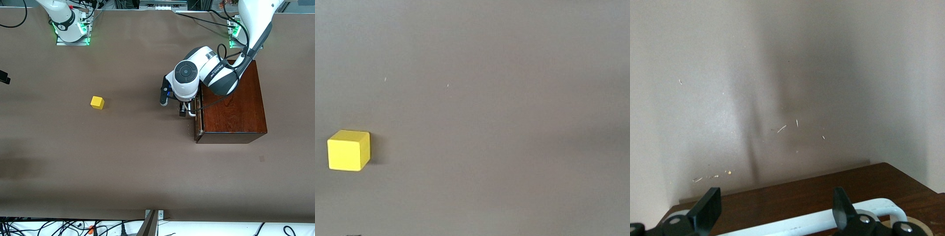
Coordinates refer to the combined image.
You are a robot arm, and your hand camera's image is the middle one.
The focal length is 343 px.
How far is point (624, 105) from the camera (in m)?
0.549
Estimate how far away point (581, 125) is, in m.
0.559
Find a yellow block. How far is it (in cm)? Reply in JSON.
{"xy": [348, 149], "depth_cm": 51.7}
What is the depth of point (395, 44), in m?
0.520
